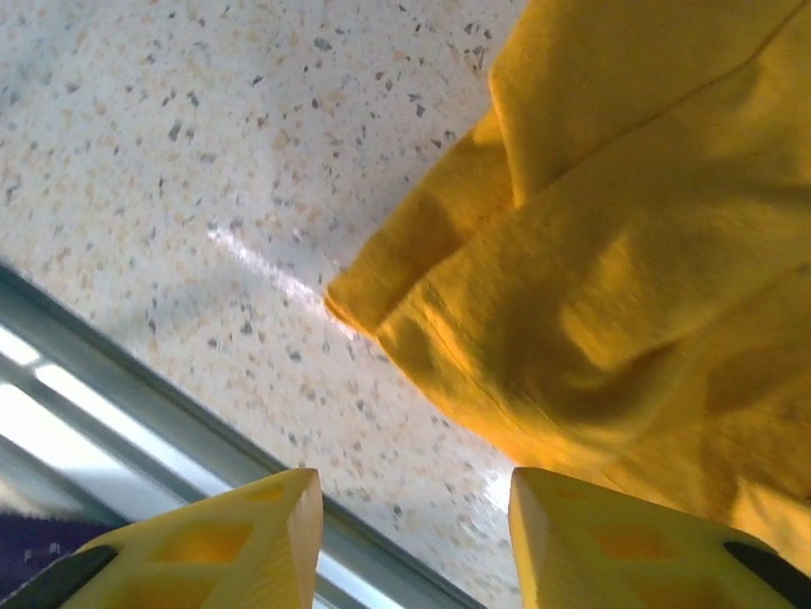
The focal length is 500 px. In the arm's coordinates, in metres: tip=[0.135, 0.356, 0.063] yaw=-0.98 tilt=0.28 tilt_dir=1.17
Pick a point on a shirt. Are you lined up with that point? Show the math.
Shirt: at (608, 254)
Where the gripper would land: (433, 420)
Offset right in the image ≈ 0.037 m
Offset up in the image ≈ 0.041 m
Image right, in the arm's axes = (cos(yaw), sin(yaw)) = (cos(-0.98), sin(-0.98)) = (0.557, -0.830)
Image up, in the arm's axes = (-sin(yaw), cos(yaw)) = (0.830, 0.557)
Move = offset right · image right + offset up · image up = 0.037 · (0.557, -0.830) + 0.041 · (0.830, 0.557) = (0.055, -0.008) m
Goal = tip + move = (0.135, 0.356) + (0.055, -0.008) = (0.190, 0.348) m
Length of the move = √(0.055² + (-0.008)²) = 0.056 m
Lined up (within 0.02 m)? 0.056 ≥ 0.02, so no
